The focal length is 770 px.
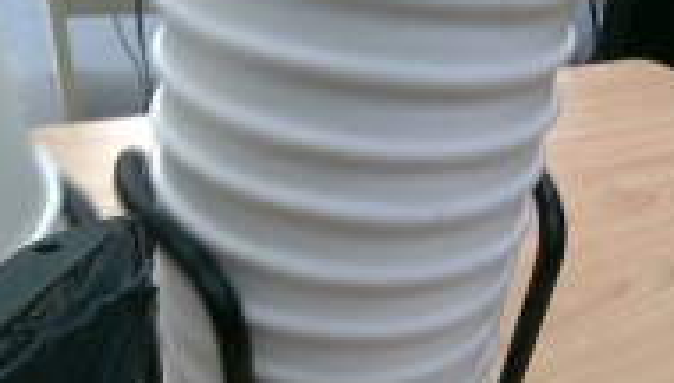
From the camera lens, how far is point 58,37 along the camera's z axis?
5.254 ft

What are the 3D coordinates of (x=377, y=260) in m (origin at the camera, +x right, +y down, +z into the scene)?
(0.008, 0.013, 0.149)

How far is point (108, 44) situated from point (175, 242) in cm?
189.7

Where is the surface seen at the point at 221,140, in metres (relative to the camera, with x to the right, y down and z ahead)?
(-0.020, -0.009, 0.147)

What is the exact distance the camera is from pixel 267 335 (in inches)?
6.32

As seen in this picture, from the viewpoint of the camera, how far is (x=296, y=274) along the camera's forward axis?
150 mm

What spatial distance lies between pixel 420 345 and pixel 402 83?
0.063m

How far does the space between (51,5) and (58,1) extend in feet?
0.047

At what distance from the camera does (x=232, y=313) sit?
0.506 ft

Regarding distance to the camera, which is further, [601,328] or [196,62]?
[601,328]

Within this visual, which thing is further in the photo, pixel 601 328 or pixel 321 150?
pixel 601 328

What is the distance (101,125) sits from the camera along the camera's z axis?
0.484 metres

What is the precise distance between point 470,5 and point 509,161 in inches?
1.49

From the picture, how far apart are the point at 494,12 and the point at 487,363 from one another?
0.334 ft

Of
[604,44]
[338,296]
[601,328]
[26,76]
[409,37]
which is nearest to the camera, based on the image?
[409,37]

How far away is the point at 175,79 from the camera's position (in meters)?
0.152

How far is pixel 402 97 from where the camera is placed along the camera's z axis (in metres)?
0.133

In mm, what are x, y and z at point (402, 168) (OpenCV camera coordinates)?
(12, -4, 139)

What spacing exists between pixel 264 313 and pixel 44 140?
1.127 feet

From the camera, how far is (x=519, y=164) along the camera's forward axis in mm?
155

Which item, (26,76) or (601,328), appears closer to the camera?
(601,328)

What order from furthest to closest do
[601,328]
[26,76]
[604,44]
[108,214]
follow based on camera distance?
[26,76]
[604,44]
[108,214]
[601,328]

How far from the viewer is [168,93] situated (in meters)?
0.160
